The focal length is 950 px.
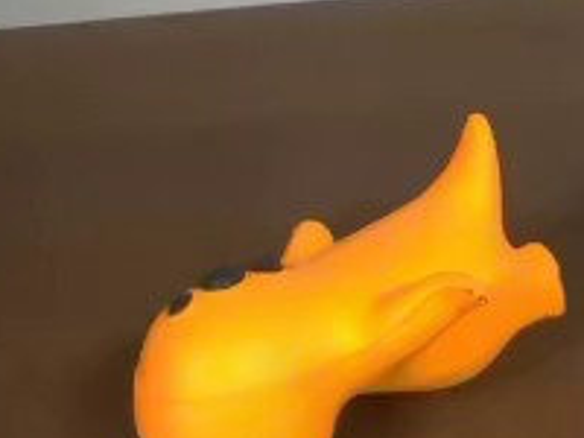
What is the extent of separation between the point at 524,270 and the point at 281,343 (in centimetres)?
8.5

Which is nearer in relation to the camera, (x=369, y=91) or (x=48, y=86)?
(x=369, y=91)

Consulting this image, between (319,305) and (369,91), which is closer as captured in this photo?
(319,305)

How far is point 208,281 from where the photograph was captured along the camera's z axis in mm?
290

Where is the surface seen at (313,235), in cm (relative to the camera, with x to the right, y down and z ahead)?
(0.9, 0.5, 34.6)

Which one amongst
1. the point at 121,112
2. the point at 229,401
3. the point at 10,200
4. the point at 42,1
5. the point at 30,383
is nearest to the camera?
the point at 229,401

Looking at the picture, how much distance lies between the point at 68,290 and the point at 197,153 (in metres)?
0.107

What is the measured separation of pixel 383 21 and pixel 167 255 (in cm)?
23.2

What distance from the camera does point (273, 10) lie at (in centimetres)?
61.8

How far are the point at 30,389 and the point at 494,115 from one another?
0.814 ft

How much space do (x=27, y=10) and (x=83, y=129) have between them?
0.564 ft

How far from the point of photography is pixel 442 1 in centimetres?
58.4

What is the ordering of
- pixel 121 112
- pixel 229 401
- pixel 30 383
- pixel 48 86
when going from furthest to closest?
pixel 48 86 → pixel 121 112 → pixel 30 383 → pixel 229 401

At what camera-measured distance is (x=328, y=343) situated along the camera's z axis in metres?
0.281

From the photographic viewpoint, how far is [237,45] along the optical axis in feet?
1.903

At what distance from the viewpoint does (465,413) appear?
321mm

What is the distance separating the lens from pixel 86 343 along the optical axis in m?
0.384

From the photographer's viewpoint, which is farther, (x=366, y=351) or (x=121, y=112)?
(x=121, y=112)

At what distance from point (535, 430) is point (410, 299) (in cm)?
6.6

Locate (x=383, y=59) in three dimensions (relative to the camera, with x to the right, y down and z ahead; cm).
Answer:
(5.3, -9.1, 53.4)

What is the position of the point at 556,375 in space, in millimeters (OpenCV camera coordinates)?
(91, 53, 326)

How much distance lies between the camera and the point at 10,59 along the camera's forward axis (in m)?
0.620

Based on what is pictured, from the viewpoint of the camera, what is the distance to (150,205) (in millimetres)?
455
